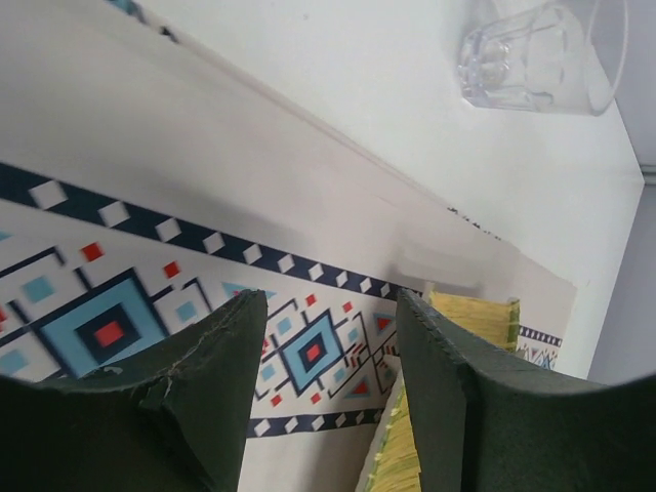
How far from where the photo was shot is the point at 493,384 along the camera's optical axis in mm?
63

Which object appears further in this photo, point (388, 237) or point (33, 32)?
point (388, 237)

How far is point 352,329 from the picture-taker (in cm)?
21.8

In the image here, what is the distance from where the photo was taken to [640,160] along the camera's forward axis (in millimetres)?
626

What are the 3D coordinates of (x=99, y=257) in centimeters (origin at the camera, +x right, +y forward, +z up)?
(-7.4, 12.8, -0.2)

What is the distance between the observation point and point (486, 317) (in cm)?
27.3

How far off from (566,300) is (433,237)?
1.052 ft

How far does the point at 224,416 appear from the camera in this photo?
0.10 m

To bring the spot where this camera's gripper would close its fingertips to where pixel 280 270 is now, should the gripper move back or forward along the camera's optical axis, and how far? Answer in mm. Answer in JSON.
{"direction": "forward", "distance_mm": 29}

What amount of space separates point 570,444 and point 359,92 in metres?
0.17

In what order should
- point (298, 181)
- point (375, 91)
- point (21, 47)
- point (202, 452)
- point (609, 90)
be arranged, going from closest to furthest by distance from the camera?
point (202, 452), point (21, 47), point (298, 181), point (375, 91), point (609, 90)

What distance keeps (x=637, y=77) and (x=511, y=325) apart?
0.36 meters

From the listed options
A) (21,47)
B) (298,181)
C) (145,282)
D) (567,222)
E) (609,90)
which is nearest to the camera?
(21,47)

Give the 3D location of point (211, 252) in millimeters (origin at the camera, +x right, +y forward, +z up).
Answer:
(-45, 154, -1)

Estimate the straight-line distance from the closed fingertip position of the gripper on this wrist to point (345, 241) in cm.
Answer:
5.8

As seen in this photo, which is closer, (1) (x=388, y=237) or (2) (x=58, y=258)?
(2) (x=58, y=258)

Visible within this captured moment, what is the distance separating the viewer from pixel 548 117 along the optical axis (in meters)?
0.34

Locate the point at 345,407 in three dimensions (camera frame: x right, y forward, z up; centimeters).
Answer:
(1.0, 22.9, -9.0)

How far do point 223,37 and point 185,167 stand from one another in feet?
0.16

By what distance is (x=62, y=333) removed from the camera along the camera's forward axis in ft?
0.41

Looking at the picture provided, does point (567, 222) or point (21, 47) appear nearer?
point (21, 47)

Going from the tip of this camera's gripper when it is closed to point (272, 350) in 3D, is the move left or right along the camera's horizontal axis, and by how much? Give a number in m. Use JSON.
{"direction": "left", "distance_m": 0.026}

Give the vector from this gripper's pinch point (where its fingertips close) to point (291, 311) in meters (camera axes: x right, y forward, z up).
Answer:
(-0.017, 0.038, -0.010)

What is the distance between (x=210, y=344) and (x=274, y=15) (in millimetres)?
128

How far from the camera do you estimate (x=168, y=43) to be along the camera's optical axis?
5.08 inches

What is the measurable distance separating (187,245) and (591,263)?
1.821ft

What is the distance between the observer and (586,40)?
7.52 inches
